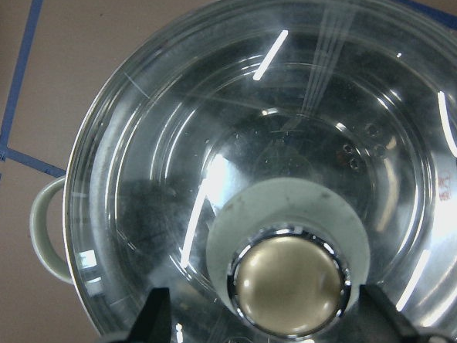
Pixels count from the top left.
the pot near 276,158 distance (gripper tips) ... 9.4cm
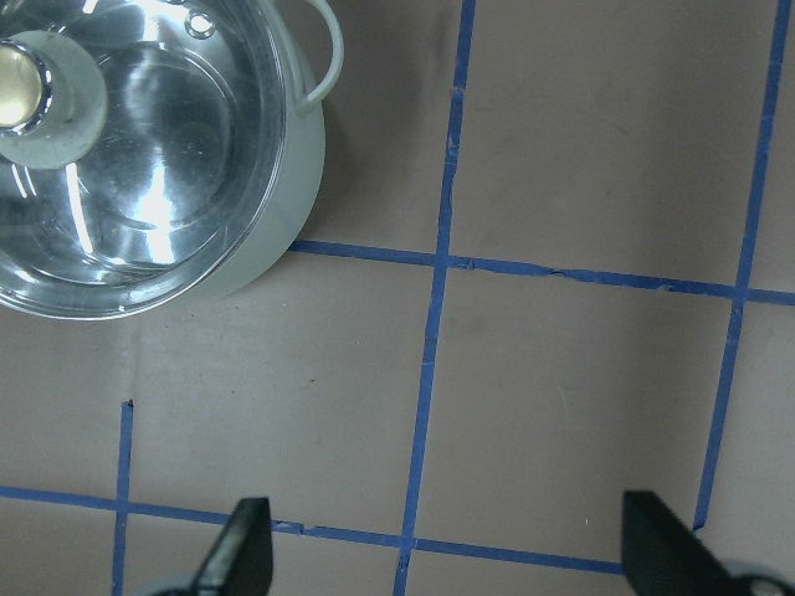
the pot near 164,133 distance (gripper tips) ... 34.9cm
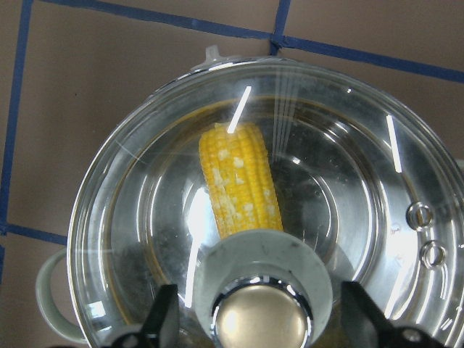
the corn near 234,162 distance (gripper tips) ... 10.0cm
